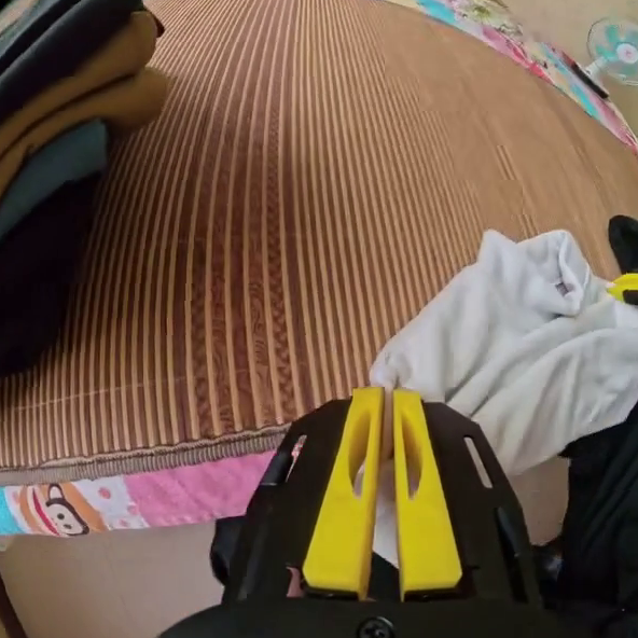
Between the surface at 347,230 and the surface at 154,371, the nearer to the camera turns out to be the surface at 154,371.
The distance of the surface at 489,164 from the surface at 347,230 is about 312 mm.
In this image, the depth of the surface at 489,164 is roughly 429 mm.
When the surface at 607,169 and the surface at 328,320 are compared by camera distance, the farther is the surface at 607,169.
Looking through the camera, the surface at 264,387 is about 251 mm away.
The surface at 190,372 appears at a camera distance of 245 mm.
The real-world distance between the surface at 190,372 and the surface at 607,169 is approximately 1209 mm.
